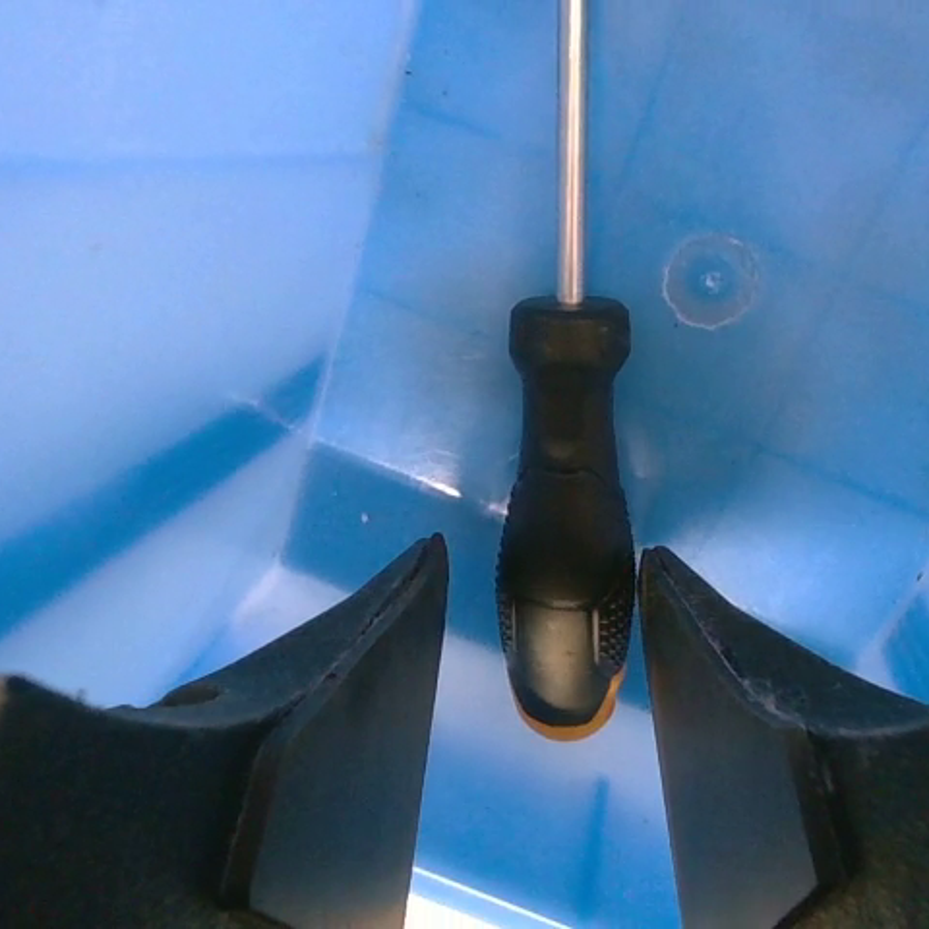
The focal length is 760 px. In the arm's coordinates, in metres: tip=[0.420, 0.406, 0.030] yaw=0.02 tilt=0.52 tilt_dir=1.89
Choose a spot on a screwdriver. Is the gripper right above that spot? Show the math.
Screwdriver: pixel (564, 484)
Spot straight below the gripper: (540, 559)
Gap right in the picture ≈ 0.006 m
Gap up in the picture ≈ 0.021 m
Picture right, in the arm's axes = (cos(yaw), sin(yaw)) = (cos(0.02), sin(0.02)) = (1.000, 0.020)
Picture up, in the arm's axes = (-sin(yaw), cos(yaw)) = (-0.020, 1.000)
Move = gap right × picture right + gap up × picture up = 0.006 × (1.000, 0.020) + 0.021 × (-0.020, 1.000) = (0.006, 0.021) m
New position = tip + move = (0.420, 0.406) + (0.006, 0.021) = (0.426, 0.427) m
Distance to move = √(0.006² + 0.021²) = 0.022 m
Lined up (within 0.02 m)? 0.022 ≥ 0.02, so no
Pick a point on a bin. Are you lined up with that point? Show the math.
Bin: pixel (140, 271)
Spot straight below the gripper: (540, 559)
Gap right in the picture ≈ -0.037 m
Gap up in the picture ≈ 0.061 m
Picture right, in the arm's axes = (cos(yaw), sin(yaw)) = (cos(0.02), sin(0.02)) = (1.000, 0.020)
Picture up, in the arm's axes = (-sin(yaw), cos(yaw)) = (-0.020, 1.000)
Move = gap right × picture right + gap up × picture up = -0.037 × (1.000, 0.020) + 0.061 × (-0.020, 1.000) = (-0.038, 0.060) m
New position = tip + move = (0.420, 0.406) + (-0.038, 0.060) = (0.382, 0.466) m
Distance to move = √((-0.038)² + 0.060²) = 0.071 m
Lined up (within 0.02 m)? 0.071 ≥ 0.02, so no
